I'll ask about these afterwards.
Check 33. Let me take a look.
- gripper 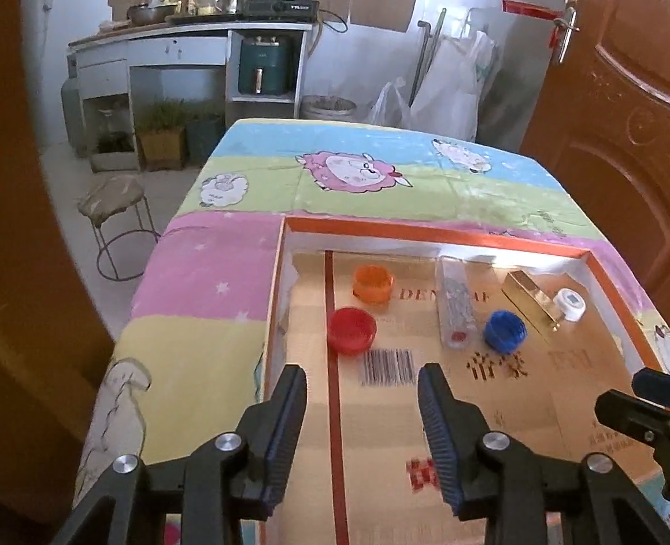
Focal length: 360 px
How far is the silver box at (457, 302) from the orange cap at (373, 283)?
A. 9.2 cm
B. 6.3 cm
B

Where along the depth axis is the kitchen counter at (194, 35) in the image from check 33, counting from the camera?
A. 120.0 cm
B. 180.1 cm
A

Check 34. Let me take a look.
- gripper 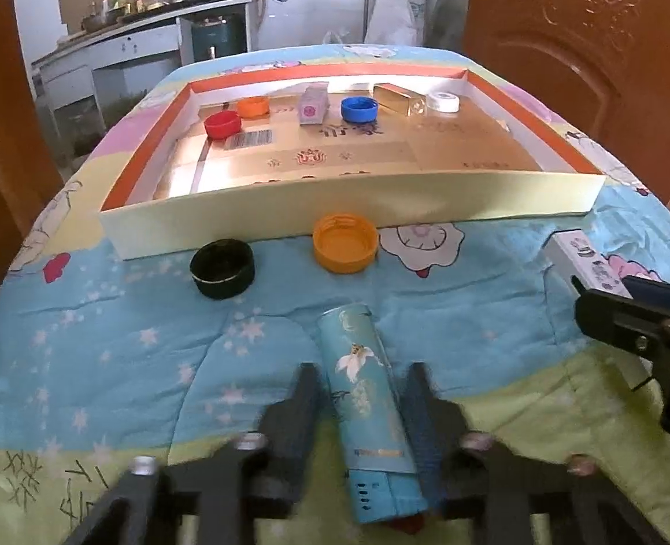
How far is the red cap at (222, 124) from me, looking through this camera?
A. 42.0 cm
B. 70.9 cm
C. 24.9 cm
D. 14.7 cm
C

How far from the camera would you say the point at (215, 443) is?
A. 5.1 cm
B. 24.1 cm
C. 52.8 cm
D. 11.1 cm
D

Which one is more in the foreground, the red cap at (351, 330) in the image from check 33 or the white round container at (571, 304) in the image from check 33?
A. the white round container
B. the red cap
B

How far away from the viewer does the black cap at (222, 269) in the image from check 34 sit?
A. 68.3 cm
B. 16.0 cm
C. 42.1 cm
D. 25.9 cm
B

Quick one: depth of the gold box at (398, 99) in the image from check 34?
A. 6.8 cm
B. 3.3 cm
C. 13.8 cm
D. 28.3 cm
D

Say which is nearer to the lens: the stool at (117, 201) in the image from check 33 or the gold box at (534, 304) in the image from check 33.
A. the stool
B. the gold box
B

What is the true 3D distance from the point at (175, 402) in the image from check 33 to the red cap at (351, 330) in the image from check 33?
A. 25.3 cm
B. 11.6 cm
B

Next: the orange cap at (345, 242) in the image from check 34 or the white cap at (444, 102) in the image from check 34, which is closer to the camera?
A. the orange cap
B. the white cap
A

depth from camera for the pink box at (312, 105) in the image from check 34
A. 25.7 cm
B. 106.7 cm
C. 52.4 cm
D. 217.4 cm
A

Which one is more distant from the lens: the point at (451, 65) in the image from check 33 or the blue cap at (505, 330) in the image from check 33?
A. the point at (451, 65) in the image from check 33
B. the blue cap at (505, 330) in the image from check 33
A

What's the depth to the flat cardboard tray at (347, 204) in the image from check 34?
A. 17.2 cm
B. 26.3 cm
A

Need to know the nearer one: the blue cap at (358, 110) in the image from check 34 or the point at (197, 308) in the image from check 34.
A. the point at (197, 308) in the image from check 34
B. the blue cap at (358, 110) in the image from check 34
A

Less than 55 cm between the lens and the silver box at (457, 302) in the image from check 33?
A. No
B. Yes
B

